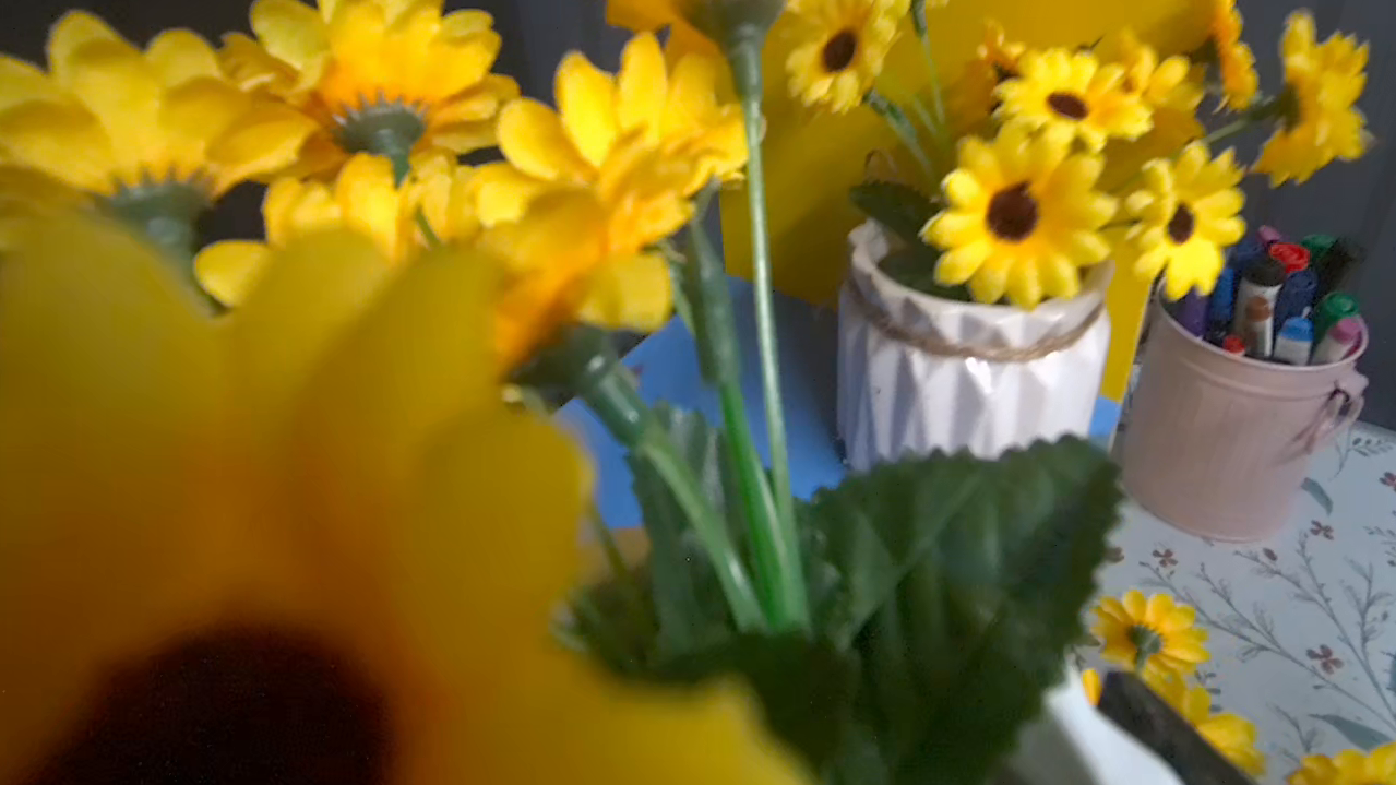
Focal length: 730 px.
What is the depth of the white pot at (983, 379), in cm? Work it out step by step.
True size ≈ 8.4 cm
Opposite edges: (839, 342), (1099, 386)
Size in pixels = √((1099 − 839)² + (386 − 342)²) = 264 px
Distance from the camera = focal length × true size / size in pixels = 730 × 8.4 / 264 = 23.2 cm
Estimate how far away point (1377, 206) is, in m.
0.474
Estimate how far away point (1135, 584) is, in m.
0.394
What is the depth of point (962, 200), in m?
0.166
